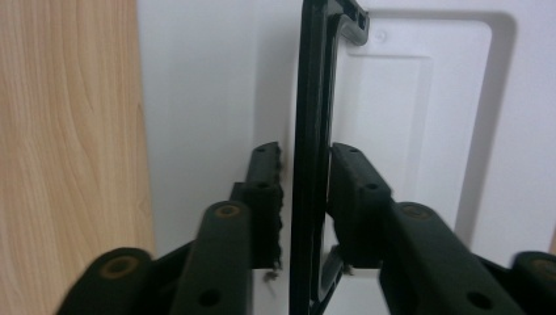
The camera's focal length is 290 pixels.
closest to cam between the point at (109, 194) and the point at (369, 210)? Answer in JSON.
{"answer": "point at (369, 210)"}
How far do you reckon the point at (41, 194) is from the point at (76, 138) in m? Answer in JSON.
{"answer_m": 0.079}
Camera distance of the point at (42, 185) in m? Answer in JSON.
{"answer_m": 0.294}
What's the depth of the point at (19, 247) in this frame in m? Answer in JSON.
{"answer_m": 0.314}
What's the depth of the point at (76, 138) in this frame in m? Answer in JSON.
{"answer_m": 0.278}
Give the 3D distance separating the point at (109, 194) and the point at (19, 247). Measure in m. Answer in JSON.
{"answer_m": 0.132}
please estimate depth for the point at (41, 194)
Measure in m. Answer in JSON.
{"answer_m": 0.296}
